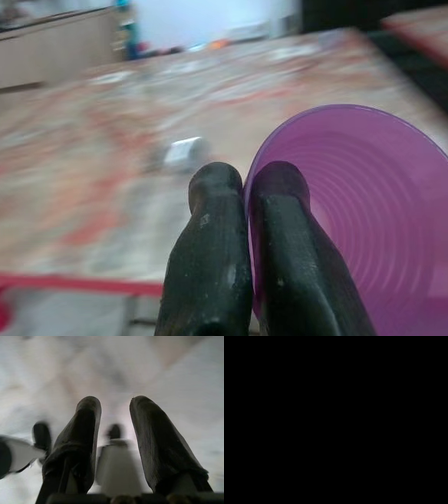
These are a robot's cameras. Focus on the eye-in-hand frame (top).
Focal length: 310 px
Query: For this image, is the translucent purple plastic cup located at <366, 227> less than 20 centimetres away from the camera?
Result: yes
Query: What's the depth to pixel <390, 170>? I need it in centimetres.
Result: 11.7 centimetres
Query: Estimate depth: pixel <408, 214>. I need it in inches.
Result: 4.5 inches
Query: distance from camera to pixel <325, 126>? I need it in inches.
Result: 4.4 inches
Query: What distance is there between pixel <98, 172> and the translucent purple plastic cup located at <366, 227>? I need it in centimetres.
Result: 36.1 centimetres
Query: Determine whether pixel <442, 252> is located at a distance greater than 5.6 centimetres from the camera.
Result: yes
